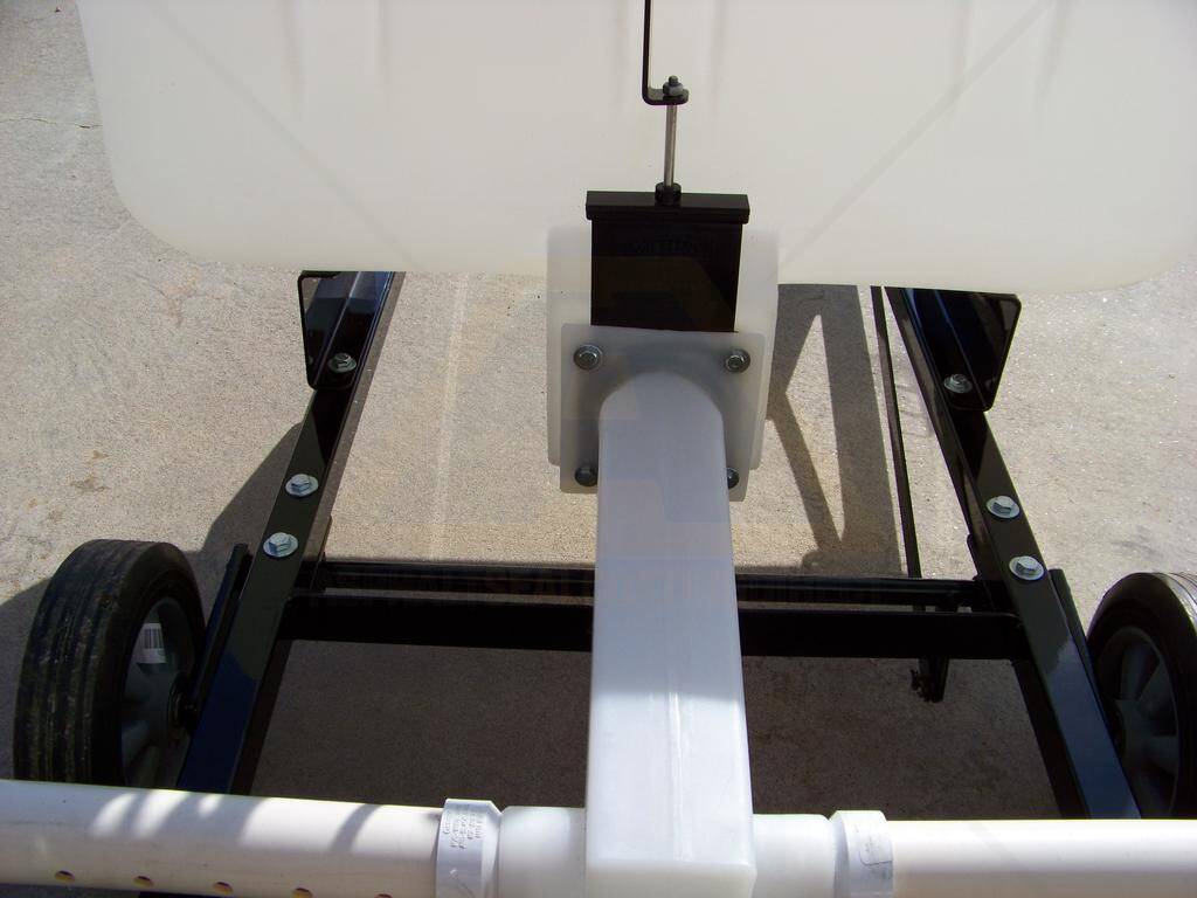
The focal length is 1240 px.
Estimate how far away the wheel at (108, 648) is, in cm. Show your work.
Endpoints: (108, 539), (108, 786)
Real span ≈ 20.8 cm
Apparent span = 786 − 539 = 247 px
Depth = focal length × real span / apparent span = 1240 × 20.8 / 247 = 104.4 cm
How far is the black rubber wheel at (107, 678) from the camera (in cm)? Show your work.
Endpoints: (107, 539), (107, 785)
Real span ≈ 20.8 cm
Apparent span = 785 − 539 = 246 px
Depth = focal length × real span / apparent span = 1240 × 20.8 / 246 = 104.8 cm
